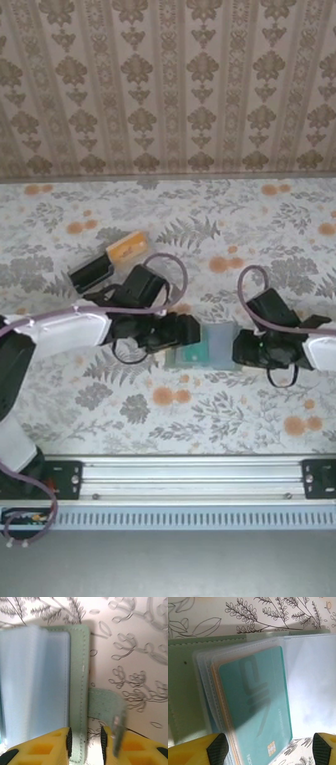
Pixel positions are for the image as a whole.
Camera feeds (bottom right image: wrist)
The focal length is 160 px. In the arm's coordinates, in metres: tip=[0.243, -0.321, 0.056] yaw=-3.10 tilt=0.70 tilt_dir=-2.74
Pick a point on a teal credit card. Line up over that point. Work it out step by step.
Teal credit card: at (256, 706)
Spot straight below the gripper: (252, 728)
Gap right in the image: about 0.005 m
Gap up in the image: about 0.015 m
Image right, in the arm's axes = (cos(yaw), sin(yaw)) = (cos(-3.10), sin(-3.10)) = (-0.999, -0.042)
Image up, in the arm's axes = (-sin(yaw), cos(yaw)) = (0.042, -0.999)
Move = gap right * image right + gap up * image up = 0.005 * (-0.999, -0.042) + 0.015 * (0.042, -0.999) = (-0.004, -0.015) m
Goal = tip + move = (0.243, -0.321) + (-0.004, -0.015) = (0.239, -0.336) m
Length of the move = sqrt((-0.004)^2 + (-0.015)^2) = 0.016 m
Lined up before the move (within 0.02 m)? 0.016 < 0.02, so yes
